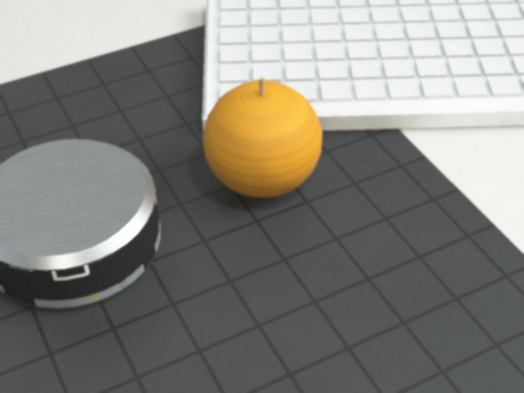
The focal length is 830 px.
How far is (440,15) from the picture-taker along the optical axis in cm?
52.1

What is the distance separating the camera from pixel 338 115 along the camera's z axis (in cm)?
45.8

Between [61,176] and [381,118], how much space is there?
6.98 inches

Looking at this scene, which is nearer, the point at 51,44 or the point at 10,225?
the point at 10,225

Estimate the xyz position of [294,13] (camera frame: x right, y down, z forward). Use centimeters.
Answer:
(2.0, -11.5, 52.4)

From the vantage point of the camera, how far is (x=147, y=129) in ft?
1.543

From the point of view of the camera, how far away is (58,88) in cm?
49.9

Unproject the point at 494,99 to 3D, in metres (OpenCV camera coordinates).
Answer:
(0.129, -0.054, 0.464)

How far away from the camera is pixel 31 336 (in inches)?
14.53

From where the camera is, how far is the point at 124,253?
1.211ft

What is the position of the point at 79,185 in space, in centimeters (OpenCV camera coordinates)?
(-8.5, -0.5, 38.7)

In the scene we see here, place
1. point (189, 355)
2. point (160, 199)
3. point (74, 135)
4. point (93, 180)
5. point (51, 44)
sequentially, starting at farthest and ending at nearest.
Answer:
point (51, 44)
point (74, 135)
point (160, 199)
point (93, 180)
point (189, 355)

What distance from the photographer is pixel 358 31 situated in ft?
1.668

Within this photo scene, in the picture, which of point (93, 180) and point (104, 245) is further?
point (93, 180)

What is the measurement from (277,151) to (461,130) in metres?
0.130

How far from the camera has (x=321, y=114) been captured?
45.8cm

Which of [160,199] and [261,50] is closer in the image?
[160,199]

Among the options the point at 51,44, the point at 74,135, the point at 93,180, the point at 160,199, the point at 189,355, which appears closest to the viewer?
the point at 189,355

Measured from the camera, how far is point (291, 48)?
0.496 m

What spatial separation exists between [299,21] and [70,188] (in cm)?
20.2

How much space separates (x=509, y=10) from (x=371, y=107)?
0.133m

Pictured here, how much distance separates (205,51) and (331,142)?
0.101 m

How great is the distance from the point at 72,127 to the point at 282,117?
0.140 meters
